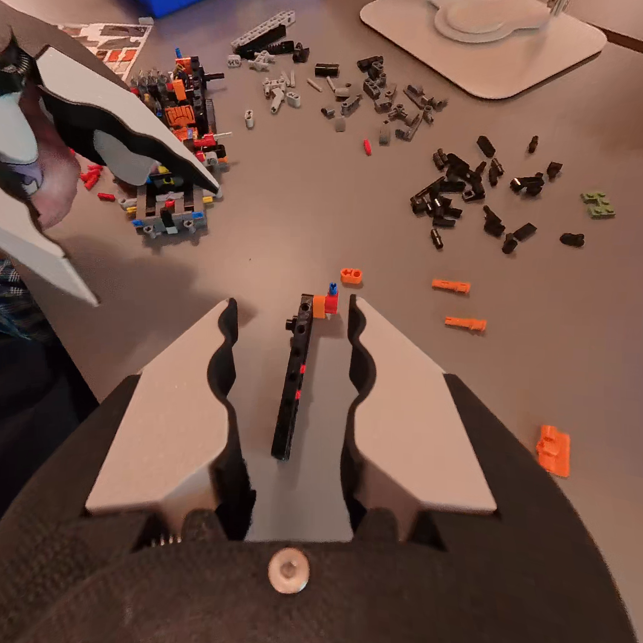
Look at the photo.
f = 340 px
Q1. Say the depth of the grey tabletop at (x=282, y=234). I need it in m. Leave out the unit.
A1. 0.280

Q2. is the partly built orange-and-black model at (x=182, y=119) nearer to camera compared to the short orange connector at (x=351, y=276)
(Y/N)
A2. N.

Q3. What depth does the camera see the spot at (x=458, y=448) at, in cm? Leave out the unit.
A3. 7.4

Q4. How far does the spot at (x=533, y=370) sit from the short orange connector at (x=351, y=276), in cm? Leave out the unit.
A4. 13.1

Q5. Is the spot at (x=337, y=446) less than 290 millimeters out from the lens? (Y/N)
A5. Y.

